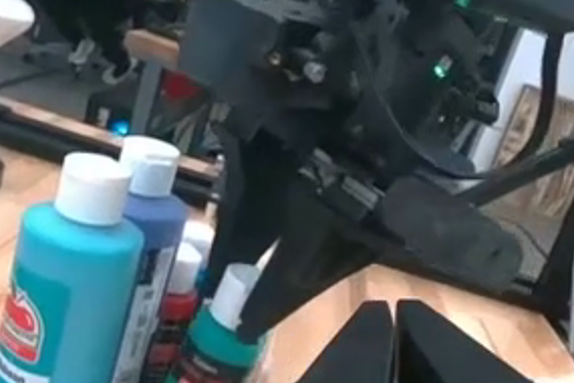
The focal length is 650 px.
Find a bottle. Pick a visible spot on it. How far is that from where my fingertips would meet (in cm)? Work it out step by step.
Where the fingertips would meet: at (403, 327), depth: about 11.0 cm
Bottle: at (77, 244), depth: about 25.9 cm
Ahead = object depth - fingertip depth = 25.9 - 11.0 = 14.9 cm
Right of the fingertips: about -11.6 cm
Down from the fingertips: about -0.7 cm
Straight-line distance = sqrt(ahead^2 + right^2 + down^2) = sqrt(14.9^2 + (-11.6)^2 + (-0.7)^2) = 18.9 cm
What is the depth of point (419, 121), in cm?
25.8
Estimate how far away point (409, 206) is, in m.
0.217
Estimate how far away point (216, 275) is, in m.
0.297
